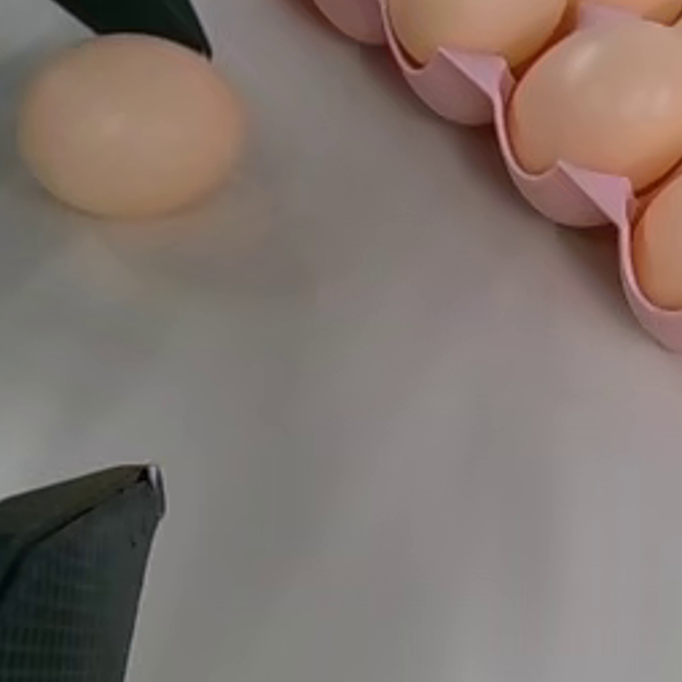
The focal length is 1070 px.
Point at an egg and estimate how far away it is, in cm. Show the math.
Position in the image: (127, 119)
Edge pixels: (20, 126), (245, 126)
Span in the image = 245 - 20 = 225 px
Actual span ~ 5.0 cm
Distance = focal length * actual span / span in the image = 1070 * 5.0 / 225 = 23.8 cm
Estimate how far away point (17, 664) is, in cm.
7.0
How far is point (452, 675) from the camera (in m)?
0.187
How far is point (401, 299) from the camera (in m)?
0.248
